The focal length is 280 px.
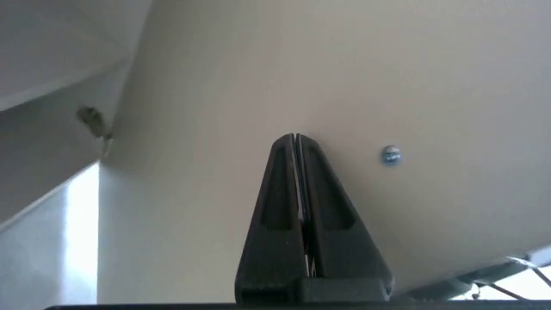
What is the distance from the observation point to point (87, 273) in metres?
0.566

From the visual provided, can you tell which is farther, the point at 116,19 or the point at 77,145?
the point at 77,145

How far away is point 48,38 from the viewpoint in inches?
13.08

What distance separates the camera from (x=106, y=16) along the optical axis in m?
0.368

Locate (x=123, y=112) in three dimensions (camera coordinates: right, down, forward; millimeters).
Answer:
(-234, -72, 440)

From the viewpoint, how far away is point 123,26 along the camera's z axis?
36.9 centimetres

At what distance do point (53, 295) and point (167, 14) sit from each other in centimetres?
54.1

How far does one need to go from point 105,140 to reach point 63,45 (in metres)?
0.192

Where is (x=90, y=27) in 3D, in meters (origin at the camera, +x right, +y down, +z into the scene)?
(-0.244, -0.175, 0.376)

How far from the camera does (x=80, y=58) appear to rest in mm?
352

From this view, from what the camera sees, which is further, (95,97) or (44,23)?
(95,97)

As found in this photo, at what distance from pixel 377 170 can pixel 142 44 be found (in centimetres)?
37.3

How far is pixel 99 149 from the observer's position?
20.06 inches

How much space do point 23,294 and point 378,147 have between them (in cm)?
65.7

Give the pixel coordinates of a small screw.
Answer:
(391,155)

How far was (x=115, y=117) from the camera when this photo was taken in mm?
461

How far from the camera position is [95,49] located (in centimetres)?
37.1
